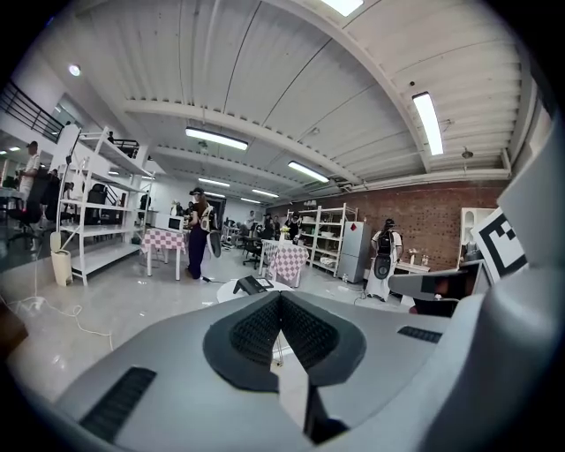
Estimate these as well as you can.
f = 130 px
Prompt: Which is at less depth: pixel (239,248) or pixel (380,262)?
Response: Pixel (380,262)

Prompt: How far is pixel (355,259) from me, looking through this camera (meters)?
Response: 2.85 meters

Prompt: How far are pixel (372,226) and pixel (213,219) from each other (meters)?
Response: 3.75 meters

Prompt: How far is pixel (372,226) from me, looking through this camera (meters)?
Response: 3.14 meters

Prompt: In terms of depth, which comes first from the camera: pixel (213,219) or pixel (344,193)?
Response: Pixel (213,219)

Prompt: How far is pixel (355,259) from pixel (239,248) (meters)?
Response: 4.26 meters

Prompt: Tell me the distance between the camera and pixel (296,121). (Unit: meters)
Response: 1.90 meters

